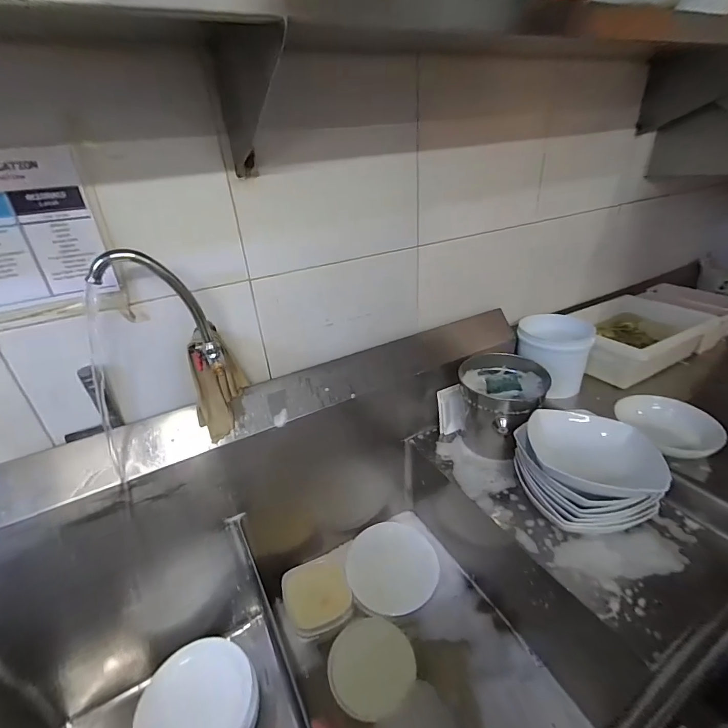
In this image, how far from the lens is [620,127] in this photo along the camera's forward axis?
107.5cm

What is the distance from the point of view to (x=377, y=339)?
0.909 metres

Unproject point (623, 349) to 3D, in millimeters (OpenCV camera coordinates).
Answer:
(648, -36, 959)

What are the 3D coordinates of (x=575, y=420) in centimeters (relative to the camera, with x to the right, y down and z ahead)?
(42.8, 11.4, 77.5)

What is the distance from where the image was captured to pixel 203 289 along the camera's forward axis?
724 mm

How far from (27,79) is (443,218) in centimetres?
88.5

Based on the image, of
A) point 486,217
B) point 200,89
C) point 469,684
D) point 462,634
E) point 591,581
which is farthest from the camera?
point 486,217

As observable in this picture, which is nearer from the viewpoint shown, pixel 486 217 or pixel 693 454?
pixel 693 454

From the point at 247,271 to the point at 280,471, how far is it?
54.9 cm

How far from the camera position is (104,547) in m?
0.717

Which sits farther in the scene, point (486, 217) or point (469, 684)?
point (486, 217)

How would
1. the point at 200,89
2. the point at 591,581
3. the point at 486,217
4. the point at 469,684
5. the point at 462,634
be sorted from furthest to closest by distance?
the point at 486,217, the point at 462,634, the point at 469,684, the point at 591,581, the point at 200,89

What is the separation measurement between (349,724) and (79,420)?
75.4cm

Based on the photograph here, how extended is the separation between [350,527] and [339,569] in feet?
0.526

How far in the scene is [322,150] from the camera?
2.371ft

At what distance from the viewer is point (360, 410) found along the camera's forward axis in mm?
1092

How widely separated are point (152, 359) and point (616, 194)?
4.423 feet

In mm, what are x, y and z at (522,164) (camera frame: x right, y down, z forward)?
(403, -505, 971)

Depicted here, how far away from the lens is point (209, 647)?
819 millimetres

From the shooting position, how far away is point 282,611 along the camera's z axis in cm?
88.2

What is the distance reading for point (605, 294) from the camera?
1279mm

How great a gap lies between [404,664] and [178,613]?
0.501 meters

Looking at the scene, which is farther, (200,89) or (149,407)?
(149,407)
